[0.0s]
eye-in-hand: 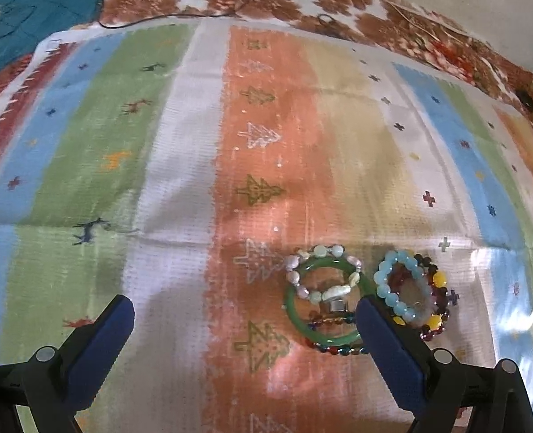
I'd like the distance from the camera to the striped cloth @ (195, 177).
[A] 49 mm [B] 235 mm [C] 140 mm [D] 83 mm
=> [B]
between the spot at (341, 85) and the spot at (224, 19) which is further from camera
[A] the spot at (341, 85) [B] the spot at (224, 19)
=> [B]
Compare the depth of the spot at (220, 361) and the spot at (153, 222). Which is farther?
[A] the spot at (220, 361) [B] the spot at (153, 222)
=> [B]
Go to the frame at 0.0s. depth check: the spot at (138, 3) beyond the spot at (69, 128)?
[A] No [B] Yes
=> [B]
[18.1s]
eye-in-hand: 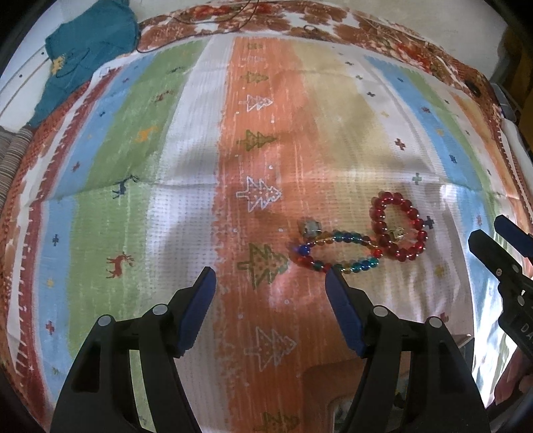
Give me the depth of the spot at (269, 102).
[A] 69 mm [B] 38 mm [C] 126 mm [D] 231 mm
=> [D]
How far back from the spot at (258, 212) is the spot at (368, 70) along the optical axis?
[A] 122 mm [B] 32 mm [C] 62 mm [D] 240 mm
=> [A]
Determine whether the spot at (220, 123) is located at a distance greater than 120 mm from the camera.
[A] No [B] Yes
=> [B]
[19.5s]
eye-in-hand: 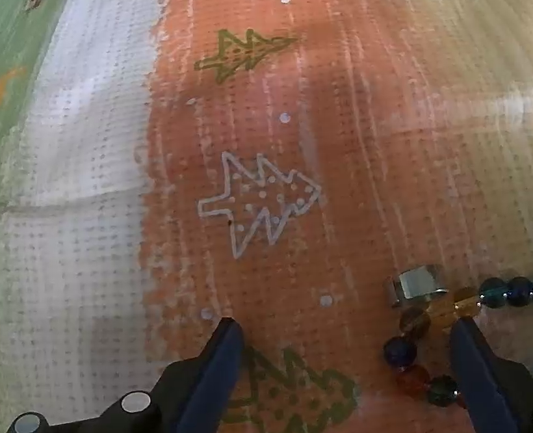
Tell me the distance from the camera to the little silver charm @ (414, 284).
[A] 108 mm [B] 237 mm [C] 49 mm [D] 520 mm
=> [A]
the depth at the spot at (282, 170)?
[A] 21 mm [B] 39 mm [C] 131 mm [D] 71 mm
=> [C]
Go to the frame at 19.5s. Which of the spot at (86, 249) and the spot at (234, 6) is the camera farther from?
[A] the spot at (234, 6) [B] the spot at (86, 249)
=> [A]
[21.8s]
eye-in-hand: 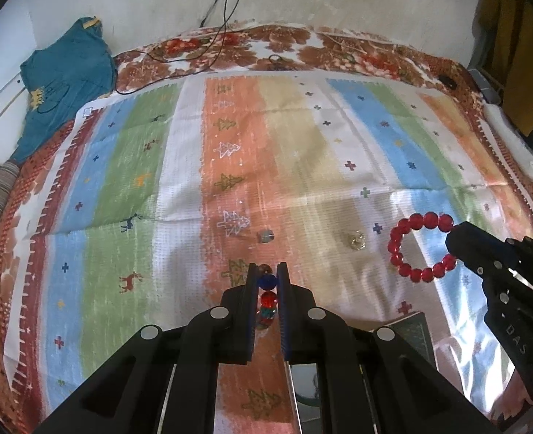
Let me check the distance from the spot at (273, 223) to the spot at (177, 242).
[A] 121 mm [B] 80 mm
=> [A]
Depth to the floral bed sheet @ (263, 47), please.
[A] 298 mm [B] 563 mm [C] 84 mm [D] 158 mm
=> [B]
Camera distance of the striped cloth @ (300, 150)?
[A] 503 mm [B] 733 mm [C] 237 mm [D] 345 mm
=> [D]
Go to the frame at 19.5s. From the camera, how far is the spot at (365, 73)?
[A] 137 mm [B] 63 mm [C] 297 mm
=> [A]
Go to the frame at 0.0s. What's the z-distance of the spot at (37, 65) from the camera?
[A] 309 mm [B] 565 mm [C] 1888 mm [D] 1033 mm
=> [A]
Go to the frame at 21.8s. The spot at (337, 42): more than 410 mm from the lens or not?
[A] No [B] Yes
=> [B]
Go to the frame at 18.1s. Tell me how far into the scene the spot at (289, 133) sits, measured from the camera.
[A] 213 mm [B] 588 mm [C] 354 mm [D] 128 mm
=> [A]
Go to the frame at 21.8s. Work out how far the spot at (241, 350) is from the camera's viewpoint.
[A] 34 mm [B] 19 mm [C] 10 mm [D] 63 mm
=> [D]
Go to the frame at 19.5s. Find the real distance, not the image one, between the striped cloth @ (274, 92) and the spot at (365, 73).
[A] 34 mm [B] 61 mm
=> [A]
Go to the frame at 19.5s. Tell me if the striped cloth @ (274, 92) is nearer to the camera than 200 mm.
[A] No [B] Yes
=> [B]
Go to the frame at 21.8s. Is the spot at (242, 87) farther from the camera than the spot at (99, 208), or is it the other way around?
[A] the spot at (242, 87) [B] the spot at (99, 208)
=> [A]
